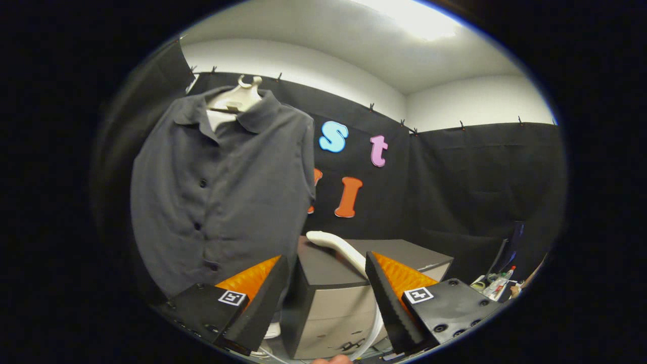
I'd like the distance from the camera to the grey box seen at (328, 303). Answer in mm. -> 267 millimeters
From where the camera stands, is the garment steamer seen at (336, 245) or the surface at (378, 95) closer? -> the garment steamer seen at (336, 245)
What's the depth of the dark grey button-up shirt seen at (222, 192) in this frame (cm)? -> 27.0 centimeters
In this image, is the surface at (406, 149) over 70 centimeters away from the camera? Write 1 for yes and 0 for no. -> 1
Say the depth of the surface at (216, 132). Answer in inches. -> 10.5 inches
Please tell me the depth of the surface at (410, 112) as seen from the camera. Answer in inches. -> 79.5 inches
